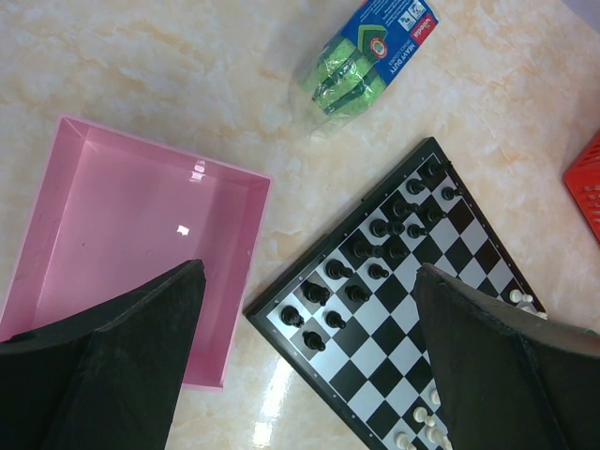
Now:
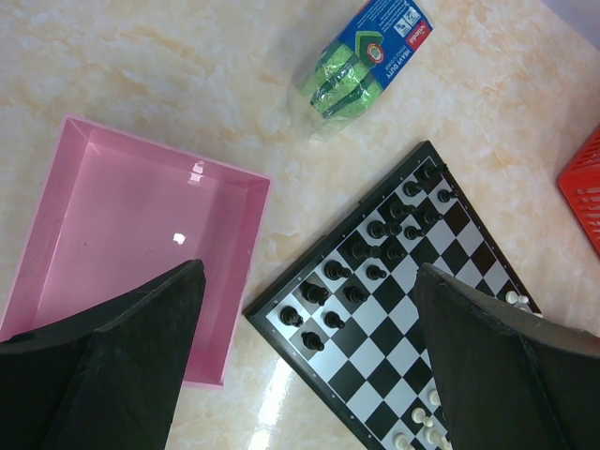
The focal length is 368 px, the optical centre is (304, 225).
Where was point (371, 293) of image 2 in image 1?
[373, 293]
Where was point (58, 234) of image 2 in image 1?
[56, 234]
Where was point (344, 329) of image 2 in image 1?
[346, 329]
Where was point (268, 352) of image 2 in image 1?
[269, 352]
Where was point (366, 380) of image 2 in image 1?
[367, 379]
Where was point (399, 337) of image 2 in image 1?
[401, 336]
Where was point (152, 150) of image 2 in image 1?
[150, 149]
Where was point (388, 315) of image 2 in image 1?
[390, 314]
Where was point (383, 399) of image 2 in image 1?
[385, 399]
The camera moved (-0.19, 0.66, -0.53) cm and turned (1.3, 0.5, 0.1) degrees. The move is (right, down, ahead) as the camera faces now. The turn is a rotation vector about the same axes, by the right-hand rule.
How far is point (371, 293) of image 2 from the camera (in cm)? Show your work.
Match in image 1: (373, 293)
Lens distortion: small
Without the rotation = (373, 293) rotated by (-1.3, -0.5, -0.1) degrees = (370, 301)
Disparity in y = 301 − 293 = 8 px, too small to triangulate
Estimated depth ≈ 38.4 cm
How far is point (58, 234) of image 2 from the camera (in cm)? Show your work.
Match in image 1: (56, 234)
Lens distortion: small
Without the rotation = (56, 234) rotated by (-1.3, -0.5, -0.1) degrees = (51, 243)
Disparity in y = 243 − 234 = 9 px, too small to triangulate
Estimated depth ≈ 28.9 cm
